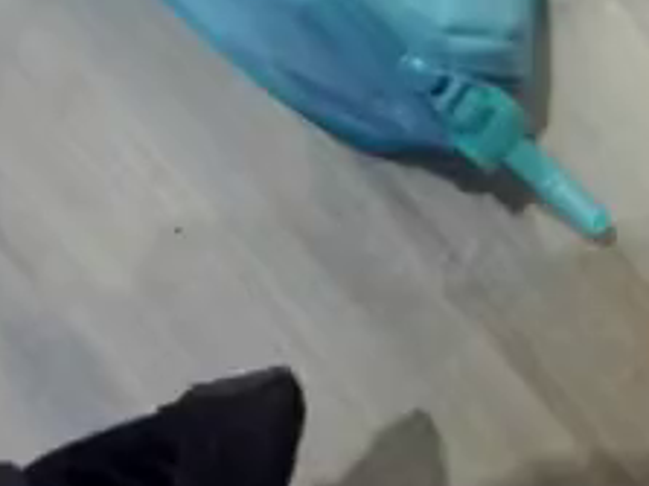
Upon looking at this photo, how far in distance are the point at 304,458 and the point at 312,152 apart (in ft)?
0.294

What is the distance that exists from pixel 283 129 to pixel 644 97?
106mm

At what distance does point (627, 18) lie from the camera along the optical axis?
0.307m

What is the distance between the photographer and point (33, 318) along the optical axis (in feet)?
1.098

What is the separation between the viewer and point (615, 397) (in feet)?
0.965

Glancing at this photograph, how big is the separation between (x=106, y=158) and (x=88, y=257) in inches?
1.17

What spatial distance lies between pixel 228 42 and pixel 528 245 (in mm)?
99

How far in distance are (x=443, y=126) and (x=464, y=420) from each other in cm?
9.3

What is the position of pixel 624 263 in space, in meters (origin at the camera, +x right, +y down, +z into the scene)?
(0.086, 0.005, 0.299)

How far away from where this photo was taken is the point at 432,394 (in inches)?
12.05

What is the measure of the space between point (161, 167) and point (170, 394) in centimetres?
6.7

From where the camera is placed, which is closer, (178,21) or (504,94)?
(504,94)

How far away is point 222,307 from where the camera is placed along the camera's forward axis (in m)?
0.323

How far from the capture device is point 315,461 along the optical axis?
31.1cm

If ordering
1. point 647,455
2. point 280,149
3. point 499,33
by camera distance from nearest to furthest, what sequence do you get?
point 499,33, point 647,455, point 280,149

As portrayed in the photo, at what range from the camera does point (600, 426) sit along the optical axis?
29.4 centimetres

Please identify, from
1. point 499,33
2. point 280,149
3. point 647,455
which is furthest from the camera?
point 280,149

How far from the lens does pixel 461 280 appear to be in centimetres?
30.8

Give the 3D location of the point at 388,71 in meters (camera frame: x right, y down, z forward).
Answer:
(0.015, -0.039, 0.246)

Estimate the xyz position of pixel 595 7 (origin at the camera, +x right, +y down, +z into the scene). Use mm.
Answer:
(79, -70, 310)

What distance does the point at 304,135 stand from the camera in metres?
0.324

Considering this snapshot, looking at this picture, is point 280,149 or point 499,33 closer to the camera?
point 499,33

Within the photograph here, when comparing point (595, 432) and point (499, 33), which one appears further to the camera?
point (595, 432)
